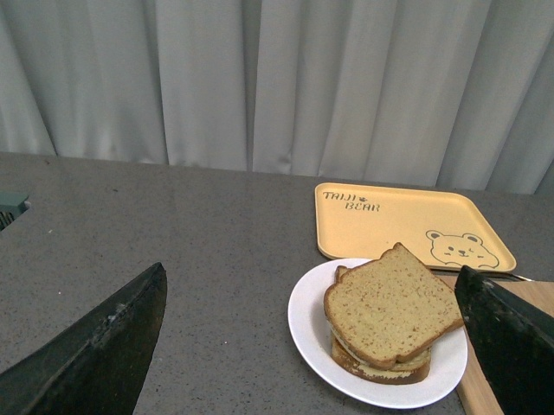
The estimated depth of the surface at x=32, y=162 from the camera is 74 centimetres.
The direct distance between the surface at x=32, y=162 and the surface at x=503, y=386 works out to 90 centimetres.
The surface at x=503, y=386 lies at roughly 8 centimetres from the camera.
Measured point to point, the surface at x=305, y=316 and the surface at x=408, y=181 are 48 centimetres apart.
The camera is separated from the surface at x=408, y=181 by 76 centimetres.
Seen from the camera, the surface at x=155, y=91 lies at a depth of 69 centimetres.
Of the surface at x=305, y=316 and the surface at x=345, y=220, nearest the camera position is the surface at x=305, y=316.
